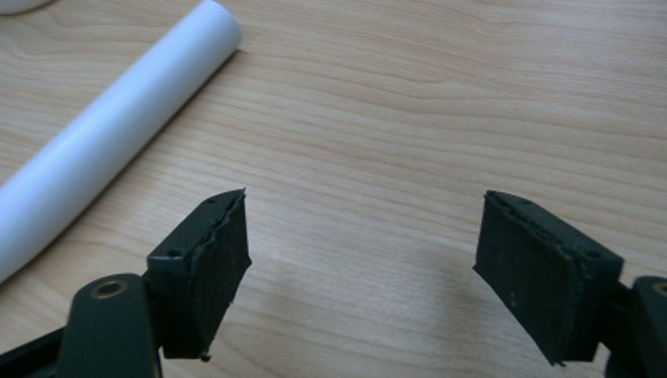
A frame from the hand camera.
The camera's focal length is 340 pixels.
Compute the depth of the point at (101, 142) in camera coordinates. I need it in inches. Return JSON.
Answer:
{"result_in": 5.3}
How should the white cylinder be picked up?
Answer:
Grip it gently across its narrow width, since it could roll.
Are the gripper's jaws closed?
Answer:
No, they're open.
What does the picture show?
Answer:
A black two-fingered gripper is open above a light wood-grain surface, with a long white cylinder lying at the left.
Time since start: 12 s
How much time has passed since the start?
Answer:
12 seconds
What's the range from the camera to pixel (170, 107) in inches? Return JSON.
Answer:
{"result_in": 5.9}
